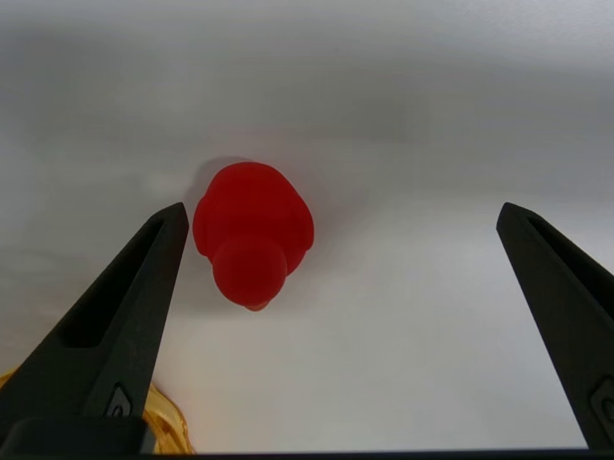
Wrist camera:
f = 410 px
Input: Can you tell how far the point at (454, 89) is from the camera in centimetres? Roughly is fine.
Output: Roughly 16 centimetres
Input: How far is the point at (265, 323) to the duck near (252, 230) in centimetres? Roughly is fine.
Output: Roughly 6 centimetres
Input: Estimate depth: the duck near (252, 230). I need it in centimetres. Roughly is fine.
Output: Roughly 15 centimetres
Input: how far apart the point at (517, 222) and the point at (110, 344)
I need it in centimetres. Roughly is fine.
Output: Roughly 10 centimetres
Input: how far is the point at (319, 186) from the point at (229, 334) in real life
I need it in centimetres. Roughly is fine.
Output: Roughly 8 centimetres
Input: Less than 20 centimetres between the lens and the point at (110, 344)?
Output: Yes
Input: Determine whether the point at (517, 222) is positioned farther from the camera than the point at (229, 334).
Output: No
